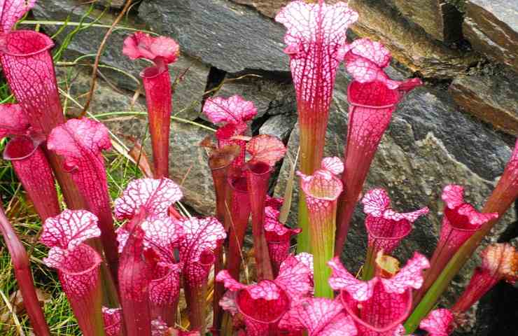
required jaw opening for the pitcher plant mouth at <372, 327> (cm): 7.1
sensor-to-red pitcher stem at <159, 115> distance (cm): 129.5
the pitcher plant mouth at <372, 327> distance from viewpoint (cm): 107.7
